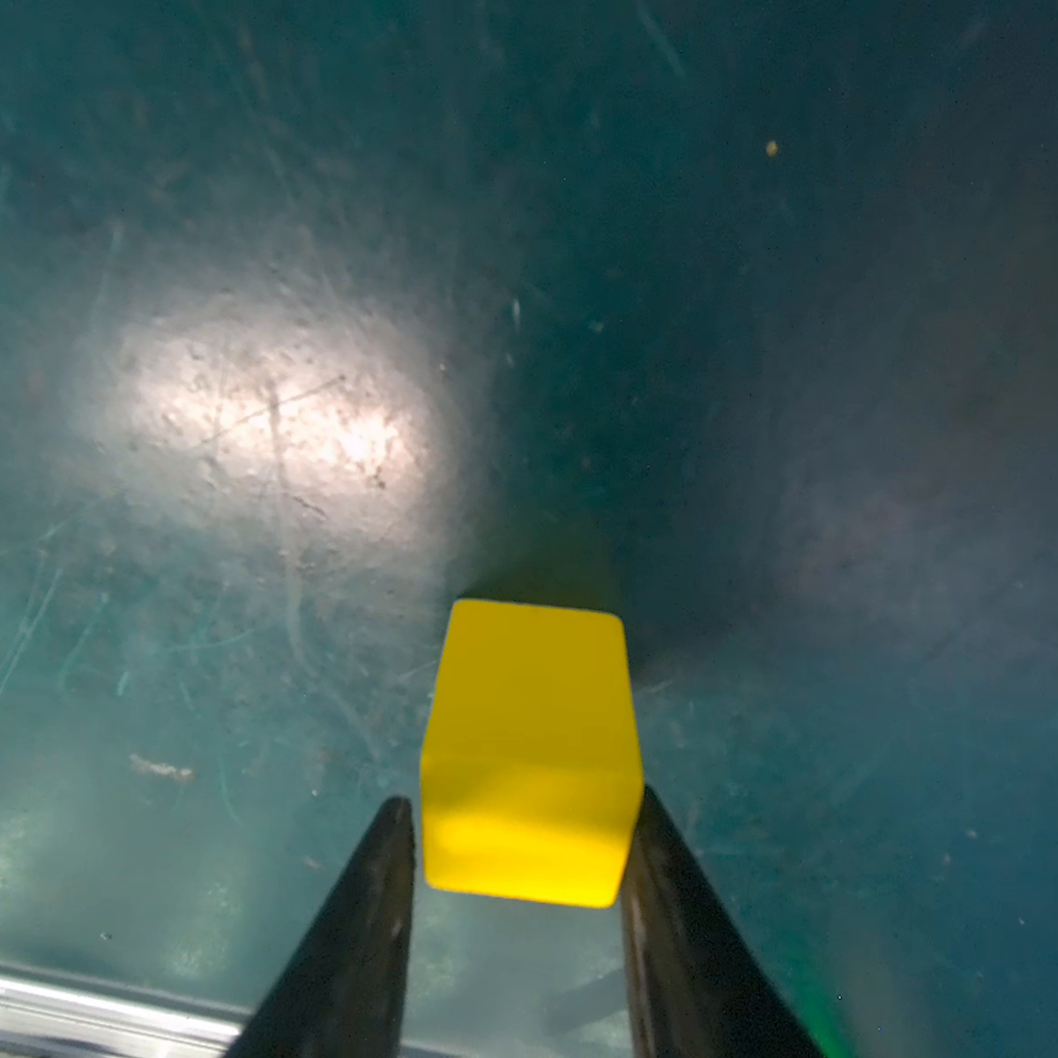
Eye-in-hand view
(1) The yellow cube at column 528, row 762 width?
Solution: Best guess: 2.9 centimeters.
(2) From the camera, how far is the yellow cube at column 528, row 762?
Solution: The depth is 7.9 centimeters.
